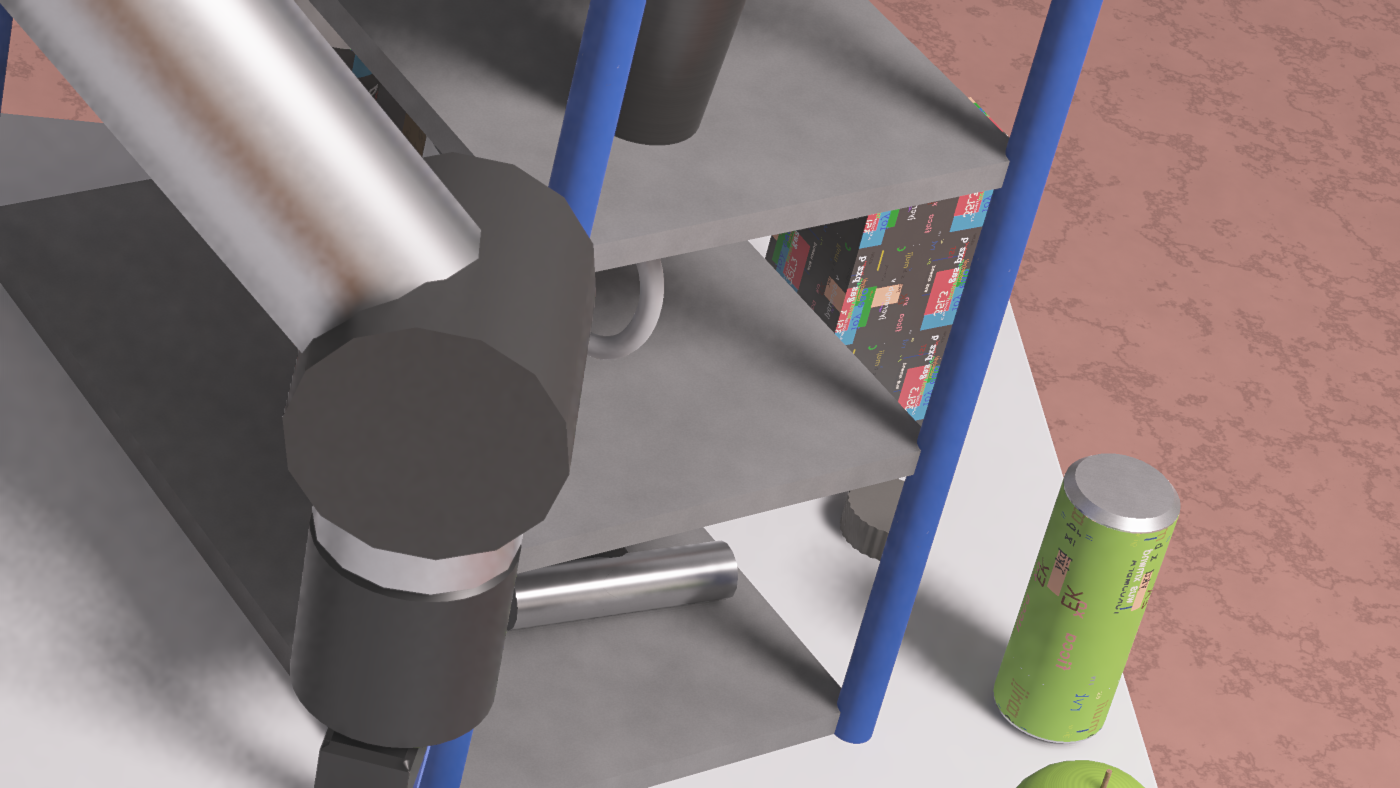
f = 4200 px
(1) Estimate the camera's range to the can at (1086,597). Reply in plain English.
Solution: Somewhere near 1.85 m.
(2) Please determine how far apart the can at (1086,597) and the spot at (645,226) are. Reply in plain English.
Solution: Approximately 0.35 m.
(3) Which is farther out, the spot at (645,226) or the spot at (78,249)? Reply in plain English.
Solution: The spot at (78,249) sits farther back.
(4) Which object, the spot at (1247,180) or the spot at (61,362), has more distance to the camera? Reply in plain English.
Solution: That would be the spot at (1247,180).
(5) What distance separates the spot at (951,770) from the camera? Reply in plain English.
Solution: It's roughly 1.88 m from the lens.
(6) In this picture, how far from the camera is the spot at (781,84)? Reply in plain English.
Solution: Roughly 1.70 m.
